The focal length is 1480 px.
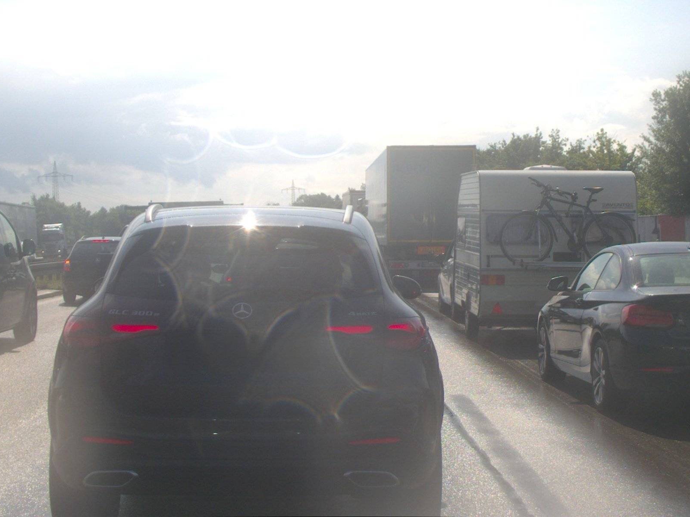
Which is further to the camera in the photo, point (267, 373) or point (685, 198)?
point (685, 198)

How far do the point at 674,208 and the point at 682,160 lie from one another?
7.81ft

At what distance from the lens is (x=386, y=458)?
6.36 metres

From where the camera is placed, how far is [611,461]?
9981 millimetres

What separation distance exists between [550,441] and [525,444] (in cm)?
26

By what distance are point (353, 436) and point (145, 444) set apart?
35.1 inches

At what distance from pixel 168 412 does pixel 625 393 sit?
21.5 ft

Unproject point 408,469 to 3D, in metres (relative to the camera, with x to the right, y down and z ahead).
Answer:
(0.27, 0.90, 6.35)

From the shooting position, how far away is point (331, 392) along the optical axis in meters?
6.35

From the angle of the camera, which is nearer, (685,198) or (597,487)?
(597,487)

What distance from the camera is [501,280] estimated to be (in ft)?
64.2

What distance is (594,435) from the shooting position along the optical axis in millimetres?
11138

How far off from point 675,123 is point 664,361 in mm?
53897

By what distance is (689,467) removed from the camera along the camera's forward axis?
11.4m

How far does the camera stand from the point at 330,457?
20.6 feet

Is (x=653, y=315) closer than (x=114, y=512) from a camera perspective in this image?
No

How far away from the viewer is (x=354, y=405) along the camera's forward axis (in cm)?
637

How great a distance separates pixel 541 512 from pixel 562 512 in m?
0.15

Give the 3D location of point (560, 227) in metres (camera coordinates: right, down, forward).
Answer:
(2.80, -0.40, 19.21)

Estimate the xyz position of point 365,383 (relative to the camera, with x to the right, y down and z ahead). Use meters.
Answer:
(0.09, 0.54, 6.35)

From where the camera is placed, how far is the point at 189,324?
250 inches

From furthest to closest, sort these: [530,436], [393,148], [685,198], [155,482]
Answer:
1. [685,198]
2. [393,148]
3. [530,436]
4. [155,482]

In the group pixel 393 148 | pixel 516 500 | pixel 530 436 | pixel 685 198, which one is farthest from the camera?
pixel 685 198
